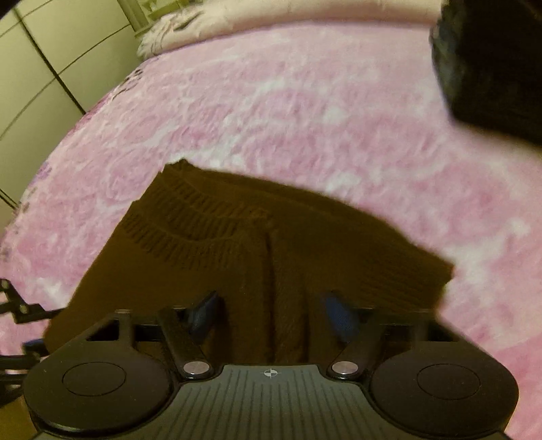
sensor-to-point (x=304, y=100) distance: 32.1 cm.
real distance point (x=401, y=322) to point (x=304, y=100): 33.5 cm.
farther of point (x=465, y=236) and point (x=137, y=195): Point (x=137, y=195).
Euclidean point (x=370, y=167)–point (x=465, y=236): 11.6 cm.
